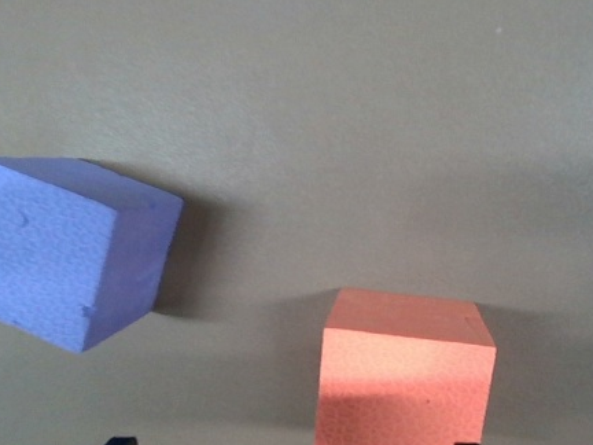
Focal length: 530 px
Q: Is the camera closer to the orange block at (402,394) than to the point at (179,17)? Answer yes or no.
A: yes
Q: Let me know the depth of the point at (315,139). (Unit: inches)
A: 9.4 in
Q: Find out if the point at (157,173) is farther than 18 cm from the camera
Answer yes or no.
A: yes
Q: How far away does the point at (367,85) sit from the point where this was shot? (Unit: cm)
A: 23.2 cm
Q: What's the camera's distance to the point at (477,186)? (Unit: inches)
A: 8.9 in
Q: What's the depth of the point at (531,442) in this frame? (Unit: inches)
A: 9.1 in
